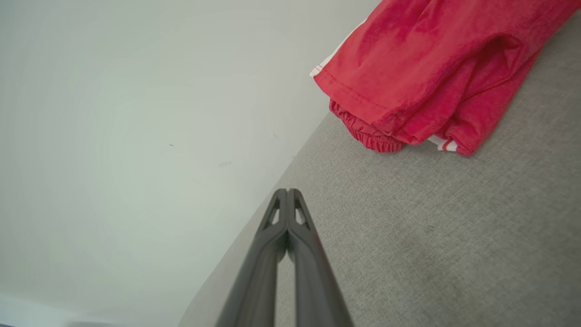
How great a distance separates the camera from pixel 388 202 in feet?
0.634

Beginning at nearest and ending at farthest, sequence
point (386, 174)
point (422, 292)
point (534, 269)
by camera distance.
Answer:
point (534, 269)
point (422, 292)
point (386, 174)

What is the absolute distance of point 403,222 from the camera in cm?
17.3

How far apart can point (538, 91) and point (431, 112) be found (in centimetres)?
6.3

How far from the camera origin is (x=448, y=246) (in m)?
0.139

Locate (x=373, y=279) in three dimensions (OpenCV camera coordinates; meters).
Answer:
(0.067, 0.093, 0.176)

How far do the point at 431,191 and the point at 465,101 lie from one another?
66mm

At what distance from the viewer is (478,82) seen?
0.139m

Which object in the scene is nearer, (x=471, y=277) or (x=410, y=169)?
(x=471, y=277)

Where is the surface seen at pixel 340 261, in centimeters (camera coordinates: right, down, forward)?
(4.8, 9.4, 21.3)

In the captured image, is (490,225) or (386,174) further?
(386,174)

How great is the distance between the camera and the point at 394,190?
193 mm

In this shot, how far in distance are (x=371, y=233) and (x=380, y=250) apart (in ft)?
0.057

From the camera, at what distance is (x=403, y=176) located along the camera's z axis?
19.2cm

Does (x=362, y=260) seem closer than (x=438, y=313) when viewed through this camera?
No

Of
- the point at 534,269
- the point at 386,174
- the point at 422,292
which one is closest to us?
the point at 534,269

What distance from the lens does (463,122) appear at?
14.7 centimetres

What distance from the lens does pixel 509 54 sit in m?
0.126

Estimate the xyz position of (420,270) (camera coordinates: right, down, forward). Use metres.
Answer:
(0.088, 0.073, 0.148)

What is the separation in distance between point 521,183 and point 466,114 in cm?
5.2

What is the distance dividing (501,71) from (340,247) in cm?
18.4

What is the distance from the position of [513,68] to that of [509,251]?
10.6 centimetres

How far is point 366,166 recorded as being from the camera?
9.32 inches
